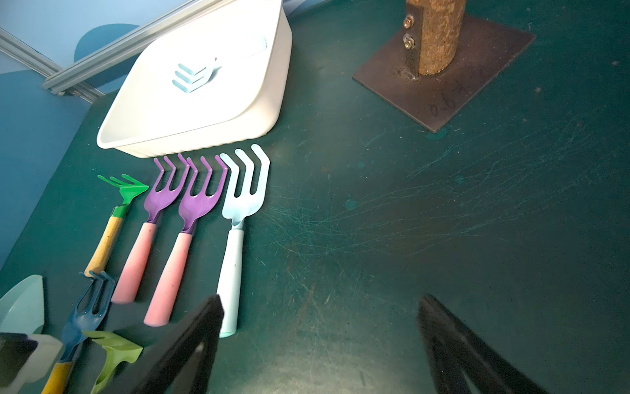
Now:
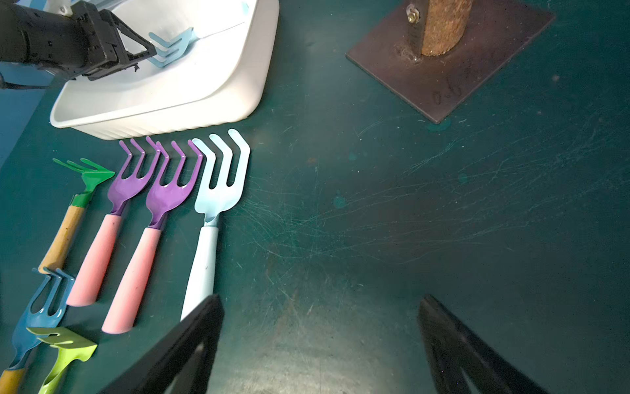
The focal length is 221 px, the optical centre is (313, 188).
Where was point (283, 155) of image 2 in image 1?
[299, 165]
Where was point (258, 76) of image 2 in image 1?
[276, 98]
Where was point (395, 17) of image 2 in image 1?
[394, 43]
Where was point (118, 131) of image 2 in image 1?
[154, 150]
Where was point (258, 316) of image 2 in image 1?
[281, 306]
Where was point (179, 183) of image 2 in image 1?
[207, 193]
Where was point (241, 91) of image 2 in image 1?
[262, 111]
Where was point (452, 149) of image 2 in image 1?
[449, 155]
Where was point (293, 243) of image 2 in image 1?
[311, 242]
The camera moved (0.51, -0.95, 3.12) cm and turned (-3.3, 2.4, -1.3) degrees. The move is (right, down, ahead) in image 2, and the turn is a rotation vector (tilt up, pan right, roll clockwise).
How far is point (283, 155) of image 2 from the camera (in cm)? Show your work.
Match in image 1: (299, 165)
Lens distortion: small
Without the rotation = (299, 165) rotated by (3.3, -2.4, 1.3) degrees = (290, 152)
Disparity in x = 290 - 283 = 7 px, too small to triangulate
Estimated depth ≈ 26.2 cm
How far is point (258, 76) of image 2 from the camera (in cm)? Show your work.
Match in image 1: (276, 98)
Lens distortion: small, but non-square pixels can throw off triangulation
Estimated depth ≈ 27.9 cm
